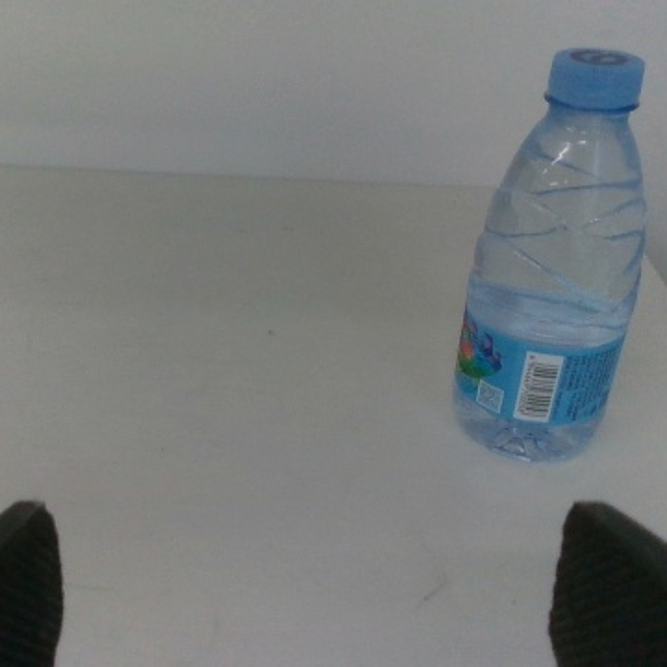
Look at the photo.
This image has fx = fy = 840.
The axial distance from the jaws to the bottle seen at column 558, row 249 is 207 mm.
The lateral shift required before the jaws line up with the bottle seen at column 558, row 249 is 102 mm to the right.
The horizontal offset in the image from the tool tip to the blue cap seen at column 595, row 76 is 105 mm to the right.
